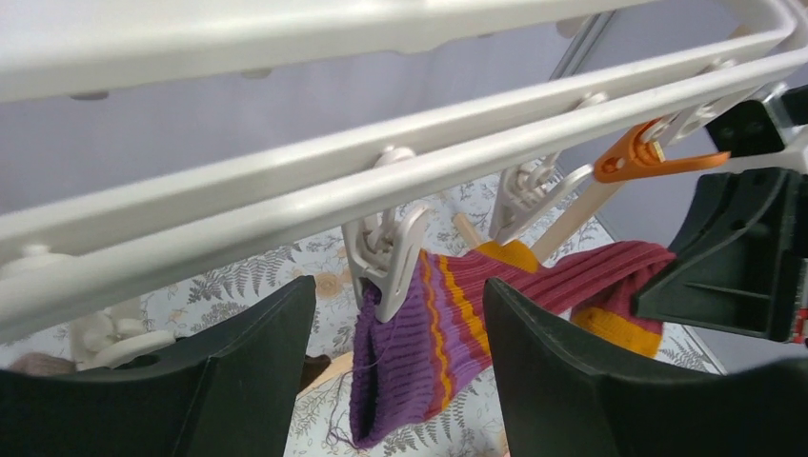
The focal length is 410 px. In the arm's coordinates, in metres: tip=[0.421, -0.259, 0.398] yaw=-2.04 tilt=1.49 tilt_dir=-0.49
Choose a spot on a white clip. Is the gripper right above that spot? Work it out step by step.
White clip: pixel (386, 257)
Spot straight below the gripper: (400, 284)
Offset right in the picture: about -0.008 m
Offset up in the picture: about 0.000 m
Picture right, in the arm's axes = (cos(yaw), sin(yaw)) = (cos(-2.04), sin(-2.04)) = (-0.452, -0.892)
Picture up, in the arm's axes = (-sin(yaw), cos(yaw)) = (0.892, -0.452)
Move = offset right * picture right + offset up * picture up = -0.008 * (-0.452, -0.892) + 0.000 * (0.892, -0.452) = (0.004, 0.007) m
New position = tip + move = (0.421, -0.259) + (0.004, 0.007) = (0.425, -0.252) m
Length of the move = sqrt(0.004^2 + 0.007^2) = 0.008 m
Lined up (within 0.02 m)? 0.008 < 0.02, so yes
